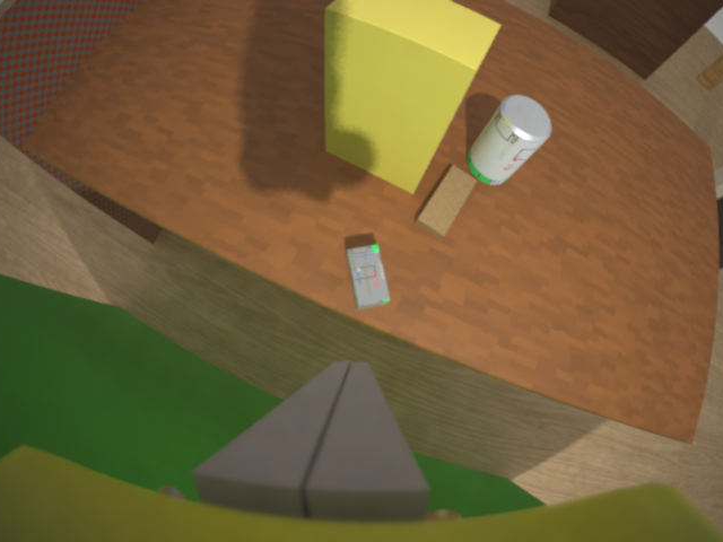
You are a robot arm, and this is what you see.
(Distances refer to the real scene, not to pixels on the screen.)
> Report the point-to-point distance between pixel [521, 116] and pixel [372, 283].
24.5 cm
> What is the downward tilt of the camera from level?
77 deg
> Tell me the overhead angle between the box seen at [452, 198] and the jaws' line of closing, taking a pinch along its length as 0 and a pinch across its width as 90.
58 deg
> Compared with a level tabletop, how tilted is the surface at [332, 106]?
90 deg
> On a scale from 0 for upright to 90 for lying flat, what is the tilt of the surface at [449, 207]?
90 deg
